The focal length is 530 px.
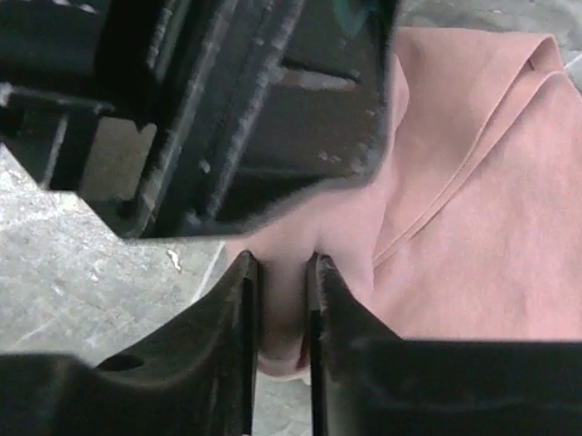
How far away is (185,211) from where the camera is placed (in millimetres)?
65

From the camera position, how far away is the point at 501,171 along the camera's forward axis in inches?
6.06

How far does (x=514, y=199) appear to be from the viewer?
0.509 feet

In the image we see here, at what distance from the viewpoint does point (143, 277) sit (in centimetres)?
16.8

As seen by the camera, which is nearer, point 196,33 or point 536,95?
point 196,33

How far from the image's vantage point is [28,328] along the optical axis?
0.172 m

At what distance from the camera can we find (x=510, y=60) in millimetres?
141

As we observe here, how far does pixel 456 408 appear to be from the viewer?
3.2 cm

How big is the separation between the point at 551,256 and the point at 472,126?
49 mm

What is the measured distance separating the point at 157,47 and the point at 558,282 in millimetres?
143

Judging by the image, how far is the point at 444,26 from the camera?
154 mm

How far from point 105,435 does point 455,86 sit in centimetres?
13.1

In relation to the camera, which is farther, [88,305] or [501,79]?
[88,305]

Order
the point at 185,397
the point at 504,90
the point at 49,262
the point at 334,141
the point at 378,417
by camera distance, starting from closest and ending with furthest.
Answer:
the point at 378,417 < the point at 185,397 < the point at 334,141 < the point at 504,90 < the point at 49,262

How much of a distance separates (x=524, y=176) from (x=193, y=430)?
0.426 ft

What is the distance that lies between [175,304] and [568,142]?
13.0 cm

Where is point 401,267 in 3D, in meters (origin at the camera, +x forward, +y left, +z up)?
(0.158, -0.033, -0.015)

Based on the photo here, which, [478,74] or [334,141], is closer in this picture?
[334,141]

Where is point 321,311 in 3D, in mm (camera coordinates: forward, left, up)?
(100, -6, -18)

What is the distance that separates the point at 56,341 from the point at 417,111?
134 mm

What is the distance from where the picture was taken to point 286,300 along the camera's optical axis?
0.459ft

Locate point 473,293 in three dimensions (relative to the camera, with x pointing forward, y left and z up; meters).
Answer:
(0.158, -0.055, -0.023)

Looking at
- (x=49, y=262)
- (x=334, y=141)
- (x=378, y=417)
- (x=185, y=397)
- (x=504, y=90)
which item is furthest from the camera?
(x=49, y=262)
